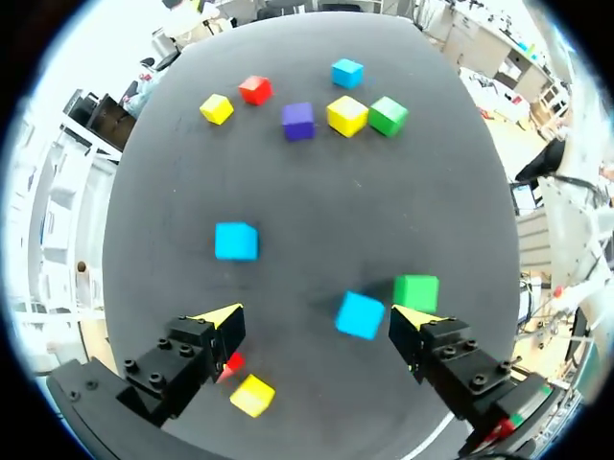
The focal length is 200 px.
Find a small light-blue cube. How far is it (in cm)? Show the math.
Location: (235, 237)
Edge pixels: (236, 222), (236, 260)
Size in the image = 260 - 222 = 38 px
Actual size ~ 3.3 cm
Depth = focal length * actual size / size in the image = 200 * 3.3 / 38 = 17.4 cm
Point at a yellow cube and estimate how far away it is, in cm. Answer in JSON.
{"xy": [346, 114], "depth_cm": 18.0}
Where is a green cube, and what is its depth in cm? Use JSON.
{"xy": [387, 114], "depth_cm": 17.8}
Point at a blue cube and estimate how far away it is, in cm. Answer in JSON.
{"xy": [361, 313], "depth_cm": 15.0}
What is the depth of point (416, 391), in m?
0.15
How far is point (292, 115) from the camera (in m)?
0.18
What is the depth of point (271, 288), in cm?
18.8
